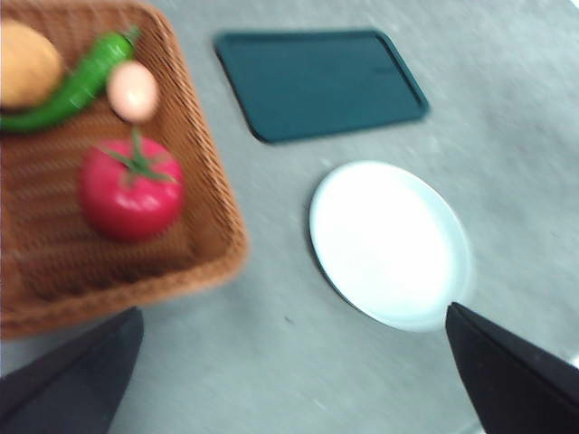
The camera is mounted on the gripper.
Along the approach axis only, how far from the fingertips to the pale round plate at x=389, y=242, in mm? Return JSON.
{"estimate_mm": 307}
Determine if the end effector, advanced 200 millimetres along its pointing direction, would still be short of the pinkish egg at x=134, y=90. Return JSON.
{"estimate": true}
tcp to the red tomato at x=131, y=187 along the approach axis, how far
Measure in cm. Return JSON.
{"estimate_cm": 18.6}
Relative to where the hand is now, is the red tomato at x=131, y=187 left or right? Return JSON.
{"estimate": "left"}
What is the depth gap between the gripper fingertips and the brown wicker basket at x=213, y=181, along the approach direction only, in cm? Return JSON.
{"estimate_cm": 23.1}
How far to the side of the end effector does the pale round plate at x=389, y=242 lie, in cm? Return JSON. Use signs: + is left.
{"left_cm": -10.1}
